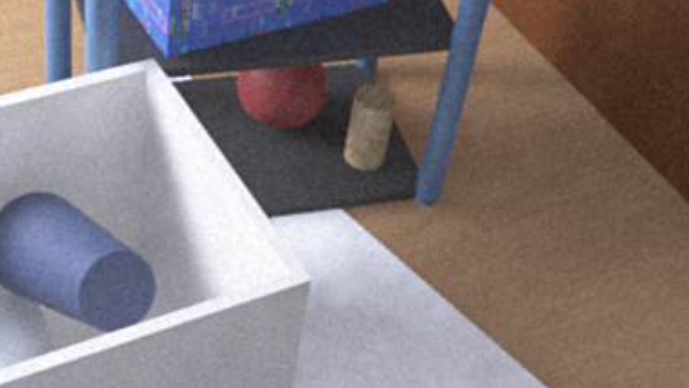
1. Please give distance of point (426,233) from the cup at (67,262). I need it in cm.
roughly 34.7 cm
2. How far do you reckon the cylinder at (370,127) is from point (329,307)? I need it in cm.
14.5 cm
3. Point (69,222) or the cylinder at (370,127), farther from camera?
The cylinder at (370,127) is farther.
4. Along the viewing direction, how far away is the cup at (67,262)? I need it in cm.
Depth: 79.6 cm.
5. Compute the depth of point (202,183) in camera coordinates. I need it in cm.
Around 86.4 cm.
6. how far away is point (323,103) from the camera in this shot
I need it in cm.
114.4 cm, roughly.
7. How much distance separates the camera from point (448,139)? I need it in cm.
I'd estimate 104.3 cm.
